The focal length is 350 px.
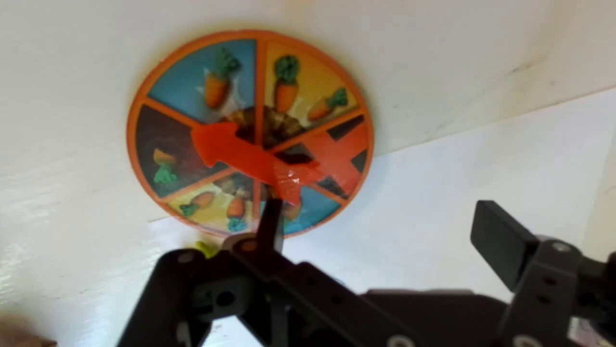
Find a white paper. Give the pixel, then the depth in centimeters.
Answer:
[505,144], 16.2 centimeters

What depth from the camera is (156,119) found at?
131 mm

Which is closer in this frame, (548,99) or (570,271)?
(570,271)

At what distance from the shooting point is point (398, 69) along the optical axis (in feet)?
0.440

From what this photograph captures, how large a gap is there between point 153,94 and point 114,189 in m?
0.049

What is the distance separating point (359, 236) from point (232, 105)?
9.6 centimetres

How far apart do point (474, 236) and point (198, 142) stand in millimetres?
125

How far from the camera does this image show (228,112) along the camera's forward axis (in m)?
0.133

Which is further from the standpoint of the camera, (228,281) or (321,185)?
(321,185)

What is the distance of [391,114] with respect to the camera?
0.145 meters

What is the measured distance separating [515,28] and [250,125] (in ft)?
0.347

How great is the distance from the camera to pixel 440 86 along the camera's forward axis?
0.462 feet

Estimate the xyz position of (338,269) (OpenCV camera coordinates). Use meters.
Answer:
(0.015, 0.053, 0.197)

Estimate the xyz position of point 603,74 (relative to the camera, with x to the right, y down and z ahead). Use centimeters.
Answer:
(12.2, -4.2, 14.8)

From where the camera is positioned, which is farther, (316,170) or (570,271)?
(316,170)

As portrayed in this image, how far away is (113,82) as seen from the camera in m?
0.123

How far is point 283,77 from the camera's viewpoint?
0.421ft

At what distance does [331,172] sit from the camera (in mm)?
153
